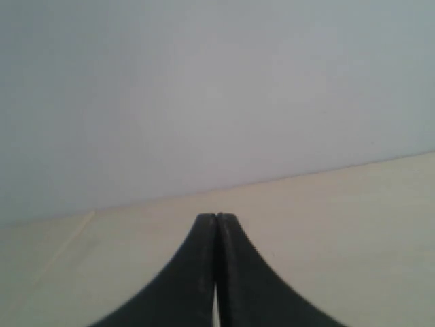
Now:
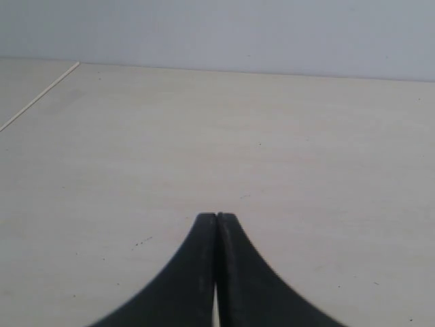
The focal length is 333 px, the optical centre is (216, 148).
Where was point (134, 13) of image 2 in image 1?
[139, 160]
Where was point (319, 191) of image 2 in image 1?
[344, 296]
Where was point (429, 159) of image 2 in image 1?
out of view
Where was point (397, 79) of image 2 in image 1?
[389, 159]
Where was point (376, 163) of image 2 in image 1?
[393, 251]
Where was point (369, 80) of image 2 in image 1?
[364, 166]
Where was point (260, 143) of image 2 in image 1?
[276, 256]
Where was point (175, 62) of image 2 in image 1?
[182, 191]
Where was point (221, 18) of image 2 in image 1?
[214, 145]
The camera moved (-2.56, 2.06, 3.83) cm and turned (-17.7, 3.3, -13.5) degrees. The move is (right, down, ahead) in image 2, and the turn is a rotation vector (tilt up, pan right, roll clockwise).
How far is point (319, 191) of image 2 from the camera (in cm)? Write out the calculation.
Same point in image 1: (344, 296)
Lens distortion: small
Corrected for the turn = (344, 296) rotated by (17.7, -3.3, 13.5) degrees = (290, 204)
Parallax in x = 290 - 319 = -29 px
Pixels from centre = 290 - 216 = 74 px
Depth = (focal length * move right - pixels from centre * move ahead) / parallax = (333 * (-2.56) - 74 * 3.83) / (-29) = (-852.48 - 283.42) / (-29) = -1135.9 / (-29) = 39.2 cm
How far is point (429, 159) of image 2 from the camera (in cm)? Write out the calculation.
Same point in image 1: out of view, so can't triangulate
Depth: about 44.0 cm
